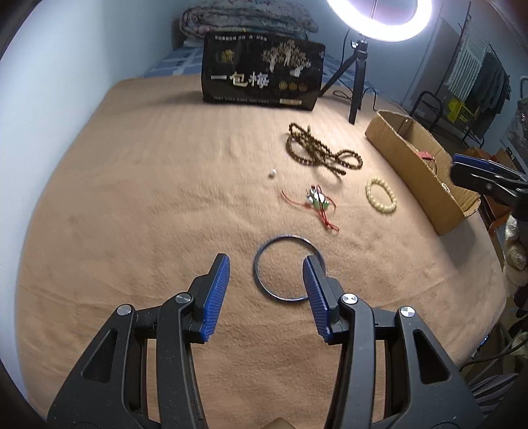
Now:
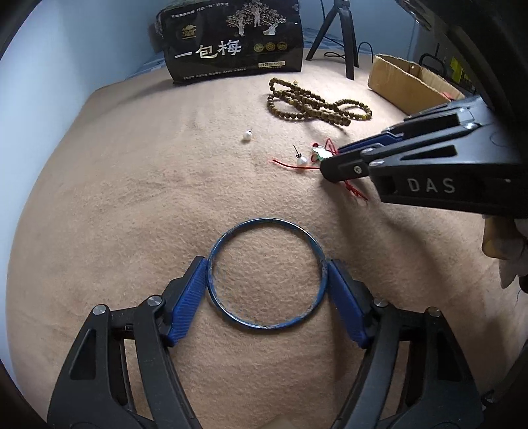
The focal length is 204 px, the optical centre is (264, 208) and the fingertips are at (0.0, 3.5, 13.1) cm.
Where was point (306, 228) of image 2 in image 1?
[311, 243]
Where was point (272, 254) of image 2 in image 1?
[288, 258]
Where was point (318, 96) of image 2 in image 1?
[325, 145]
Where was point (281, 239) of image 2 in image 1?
[294, 249]
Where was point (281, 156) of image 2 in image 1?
[296, 193]
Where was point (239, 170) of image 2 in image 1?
[268, 199]
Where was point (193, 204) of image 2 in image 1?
[237, 219]
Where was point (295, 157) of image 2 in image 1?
[305, 196]
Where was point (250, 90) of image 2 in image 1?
[272, 126]
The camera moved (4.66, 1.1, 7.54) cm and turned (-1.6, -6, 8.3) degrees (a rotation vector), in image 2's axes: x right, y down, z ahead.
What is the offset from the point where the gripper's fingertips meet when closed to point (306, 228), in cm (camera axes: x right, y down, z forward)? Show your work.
Same point in image 1: (311, 243)
Lens distortion: small
With the camera's turn undone = (311, 243) rotated by (1.6, 6, -8.3) degrees = (338, 229)
Shift in x = 338 − 306 = 32 px
Pixels from centre = 338 − 264 = 74 px
Depth = (focal length × move right − pixels from centre × move ahead) ÷ shift = (204 × 4.66 − 74 × 7.54) ÷ 32 = (950.64 − 557.96) ÷ 32 = 392.68 ÷ 32 = 12.3 cm
Right of the camera = (x − centre x) × depth ÷ focal length = (306 − 264) × 12.3 ÷ 204 = 2.5 cm
Down from the camera = (y − centre y) × depth ÷ focal length = (228 − 208) × 12.3 ÷ 204 = 1.2 cm
Offset = (right, down, depth) − fingertips = (2.5, 1.2, 12.3) − (0.0, 3.5, 13.1) = (2.5, -2.3, -0.8) cm
If I closed now, would that point be between the fingertips? no
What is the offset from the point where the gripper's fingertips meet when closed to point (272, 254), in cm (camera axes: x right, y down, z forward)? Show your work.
Same point in image 1: (288, 258)
Lens distortion: small
With the camera's turn undone = (288, 258) rotated by (1.6, 6, -8.3) degrees = (316, 247)
Shift in x = 316 − 272 = 44 px
Pixels from centre = 316 − 264 = 52 px
Depth = (focal length × move right − pixels from centre × move ahead) ÷ shift = (204 × 4.66 − 52 × 7.54) ÷ 44 = (950.64 − 392.08) ÷ 44 = 558.56 ÷ 44 = 12.7 cm
Right of the camera = (x − centre x) × depth ÷ focal length = (272 − 264) × 12.7 ÷ 204 = 0.5 cm
Down from the camera = (y − centre y) × depth ÷ focal length = (254 − 208) × 12.7 ÷ 204 = 2.9 cm
Offset = (right, down, depth) − fingertips = (0.5, 2.9, 12.7) − (0.0, 3.5, 13.1) = (0.5, -0.6, -0.4) cm
If I closed now, would that point be between the fingertips? yes
